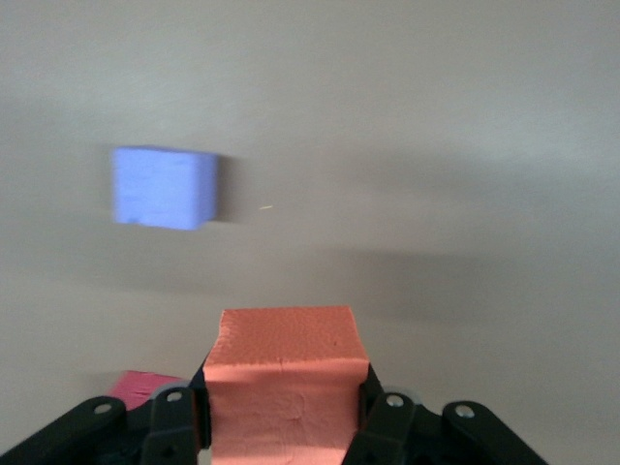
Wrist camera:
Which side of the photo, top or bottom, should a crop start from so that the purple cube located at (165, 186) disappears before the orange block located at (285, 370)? top
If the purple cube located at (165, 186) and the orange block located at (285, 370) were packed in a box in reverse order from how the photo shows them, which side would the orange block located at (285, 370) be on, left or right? left
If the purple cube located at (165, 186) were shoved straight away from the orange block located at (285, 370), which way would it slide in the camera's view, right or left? left
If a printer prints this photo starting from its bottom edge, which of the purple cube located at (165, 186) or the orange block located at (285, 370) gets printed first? the orange block
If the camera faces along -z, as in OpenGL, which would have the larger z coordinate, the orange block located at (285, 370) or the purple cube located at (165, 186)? the orange block
